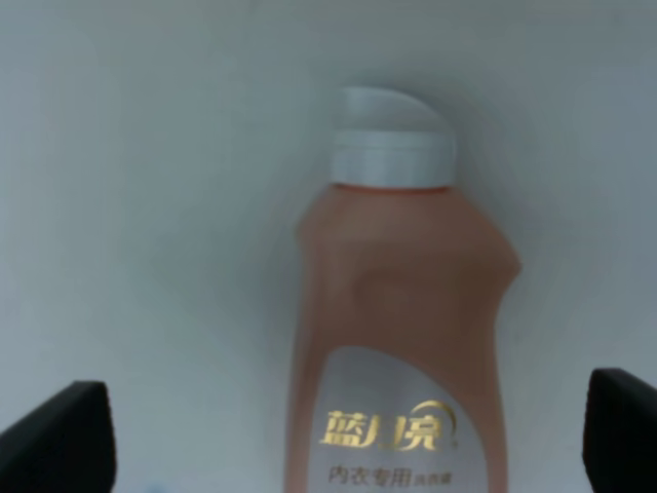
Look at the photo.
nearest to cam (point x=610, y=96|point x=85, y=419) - point x=85, y=419
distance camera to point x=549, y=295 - 17.5 cm
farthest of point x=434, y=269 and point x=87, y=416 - point x=434, y=269
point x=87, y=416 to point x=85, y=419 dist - 0.1 cm
